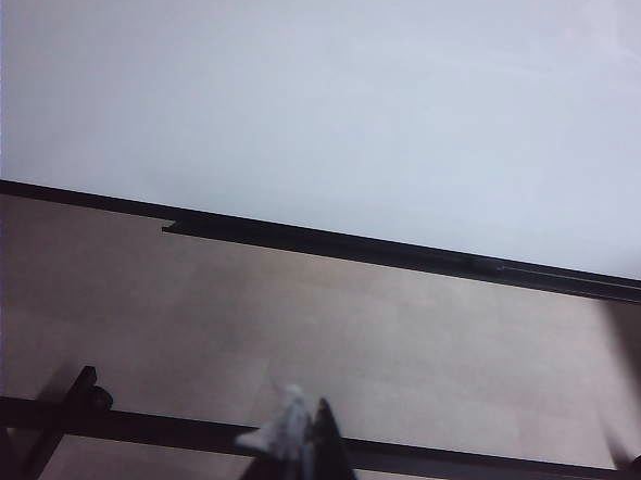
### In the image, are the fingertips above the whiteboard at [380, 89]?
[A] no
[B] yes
[A]

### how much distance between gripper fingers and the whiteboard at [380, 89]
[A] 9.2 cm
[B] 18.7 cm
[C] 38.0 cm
[C]

